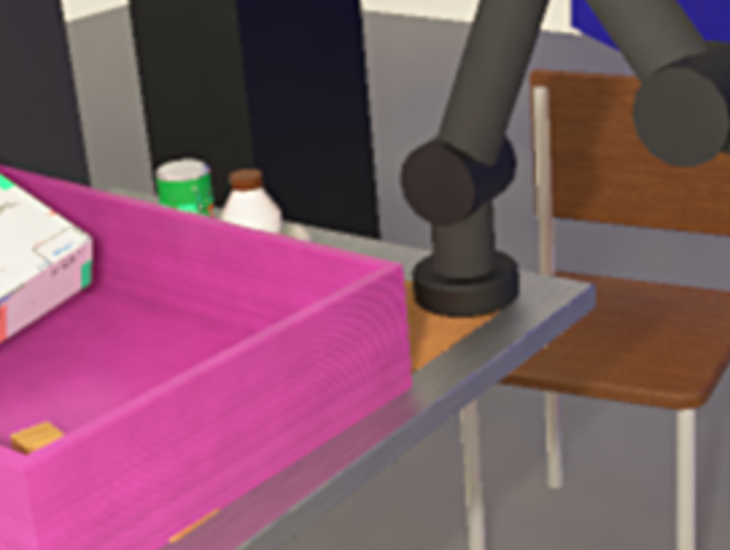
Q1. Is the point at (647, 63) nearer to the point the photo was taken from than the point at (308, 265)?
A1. Yep

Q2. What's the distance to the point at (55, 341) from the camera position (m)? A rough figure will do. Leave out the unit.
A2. 1.5

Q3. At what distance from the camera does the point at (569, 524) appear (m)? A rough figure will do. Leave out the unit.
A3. 2.8

